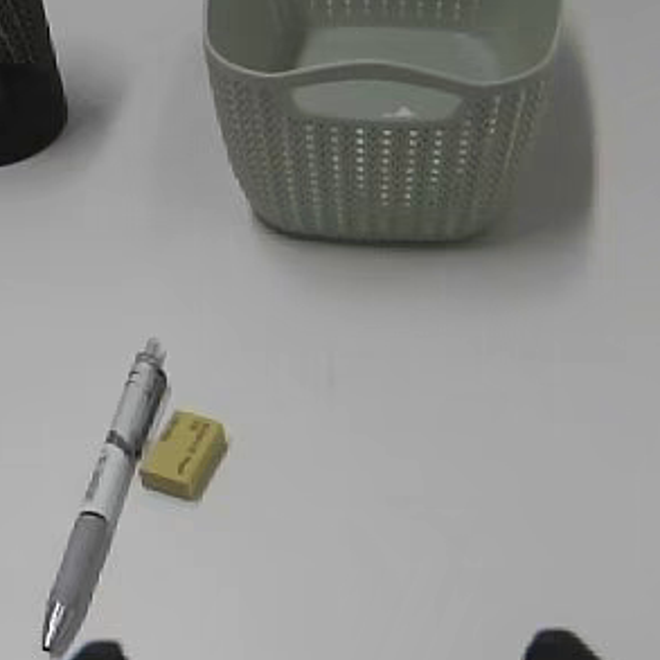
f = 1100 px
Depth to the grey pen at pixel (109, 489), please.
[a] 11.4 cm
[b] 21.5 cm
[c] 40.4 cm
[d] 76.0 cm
[c]

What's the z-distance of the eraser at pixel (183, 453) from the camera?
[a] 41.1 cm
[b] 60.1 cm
[a]

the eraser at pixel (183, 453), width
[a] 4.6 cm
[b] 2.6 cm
[b]

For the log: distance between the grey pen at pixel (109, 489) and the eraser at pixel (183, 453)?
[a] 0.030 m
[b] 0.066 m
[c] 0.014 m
[a]

